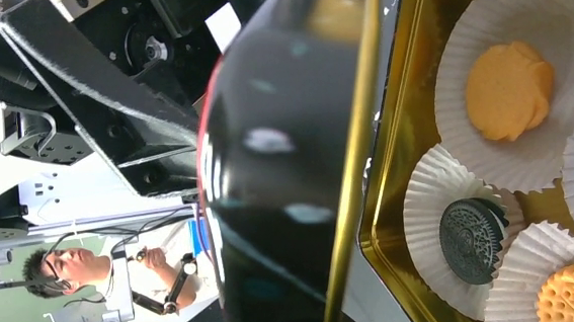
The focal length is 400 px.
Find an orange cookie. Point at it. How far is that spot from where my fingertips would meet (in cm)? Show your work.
Where the fingertips would meet: pixel (272, 263), depth ≈ 14.9 cm
Orange cookie: pixel (510, 80), depth ≈ 16.9 cm
Forward = object depth - fingertip depth = 16.9 - 14.9 = 2.0 cm
Right of the fingertips ≈ 10.2 cm
Down from the fingertips ≈ -7.6 cm
Total distance = √(forward² + right² + down²) = √(2.0² + 10.2² + (-7.6)²) = 12.9 cm
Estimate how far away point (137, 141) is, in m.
0.21
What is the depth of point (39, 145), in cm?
32.1
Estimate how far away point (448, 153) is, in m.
0.21
